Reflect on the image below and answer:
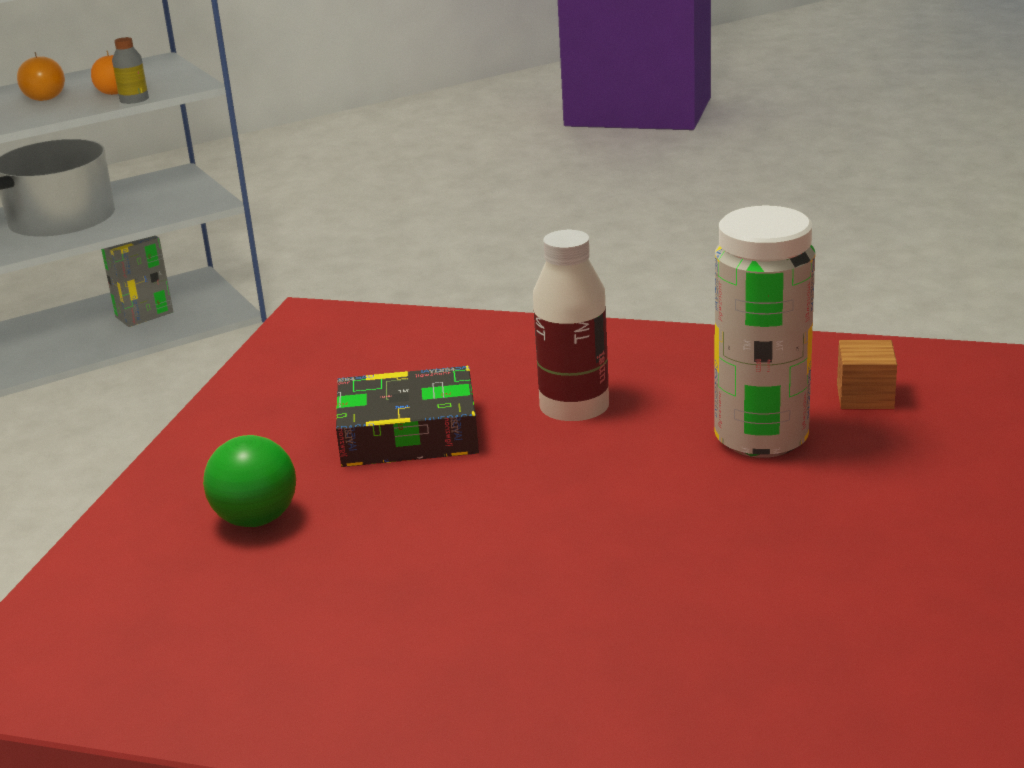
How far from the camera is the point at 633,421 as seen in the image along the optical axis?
1.015 metres

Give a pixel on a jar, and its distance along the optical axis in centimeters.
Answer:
[763,330], 91.4 centimeters

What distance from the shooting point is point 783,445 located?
954 millimetres

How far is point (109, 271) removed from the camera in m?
2.831

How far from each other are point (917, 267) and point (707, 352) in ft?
6.308

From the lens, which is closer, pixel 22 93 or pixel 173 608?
pixel 173 608

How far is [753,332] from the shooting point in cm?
91.6

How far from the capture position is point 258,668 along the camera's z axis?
0.805 metres

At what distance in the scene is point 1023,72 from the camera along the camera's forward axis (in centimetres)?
393.3

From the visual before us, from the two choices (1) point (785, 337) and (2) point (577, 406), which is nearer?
(1) point (785, 337)

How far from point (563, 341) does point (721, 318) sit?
0.379ft

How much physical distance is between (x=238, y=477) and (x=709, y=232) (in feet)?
7.627

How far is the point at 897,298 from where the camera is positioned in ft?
9.128

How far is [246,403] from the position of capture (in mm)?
1073

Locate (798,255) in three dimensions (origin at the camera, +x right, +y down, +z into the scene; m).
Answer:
(0.173, -0.078, 0.902)

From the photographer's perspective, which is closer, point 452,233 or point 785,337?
point 785,337

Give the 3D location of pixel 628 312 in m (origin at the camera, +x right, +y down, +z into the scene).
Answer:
(0.219, -0.134, 2.802)

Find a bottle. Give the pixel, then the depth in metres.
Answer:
[570, 330], 0.988 metres

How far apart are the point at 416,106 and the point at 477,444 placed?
3126 millimetres
